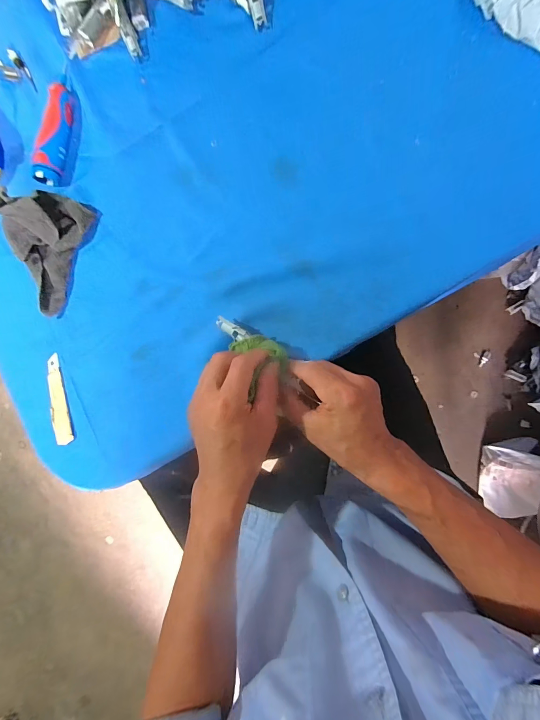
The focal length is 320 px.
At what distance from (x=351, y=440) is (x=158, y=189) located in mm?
379

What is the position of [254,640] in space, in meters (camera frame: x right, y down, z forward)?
(-0.018, 0.341, 0.384)

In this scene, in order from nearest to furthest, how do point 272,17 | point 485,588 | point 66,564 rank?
point 485,588 < point 272,17 < point 66,564

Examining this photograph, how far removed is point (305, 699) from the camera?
243mm

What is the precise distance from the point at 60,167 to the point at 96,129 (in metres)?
0.071

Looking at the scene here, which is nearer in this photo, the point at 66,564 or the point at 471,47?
the point at 471,47

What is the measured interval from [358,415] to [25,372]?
423mm

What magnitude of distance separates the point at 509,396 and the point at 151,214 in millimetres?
971

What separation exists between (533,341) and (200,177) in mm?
931

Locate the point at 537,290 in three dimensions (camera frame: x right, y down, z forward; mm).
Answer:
(679, -177, 801)

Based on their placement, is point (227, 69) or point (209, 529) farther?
point (227, 69)

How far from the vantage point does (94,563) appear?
1.095 m

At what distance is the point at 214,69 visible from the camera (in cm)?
38.9

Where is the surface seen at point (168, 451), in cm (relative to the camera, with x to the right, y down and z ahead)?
(-12.6, 11.4, 39.2)

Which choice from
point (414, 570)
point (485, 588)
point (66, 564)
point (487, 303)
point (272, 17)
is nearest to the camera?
point (485, 588)

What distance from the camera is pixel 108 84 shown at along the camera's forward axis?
41.7 centimetres

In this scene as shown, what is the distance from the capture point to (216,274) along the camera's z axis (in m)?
0.378

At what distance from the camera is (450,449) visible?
878 mm

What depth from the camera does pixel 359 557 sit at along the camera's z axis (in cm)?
32.2

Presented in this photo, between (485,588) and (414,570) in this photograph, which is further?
(414,570)

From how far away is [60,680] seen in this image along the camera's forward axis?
110.1cm

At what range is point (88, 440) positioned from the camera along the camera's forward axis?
40.2 centimetres

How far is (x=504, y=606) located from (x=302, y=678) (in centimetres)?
18.5
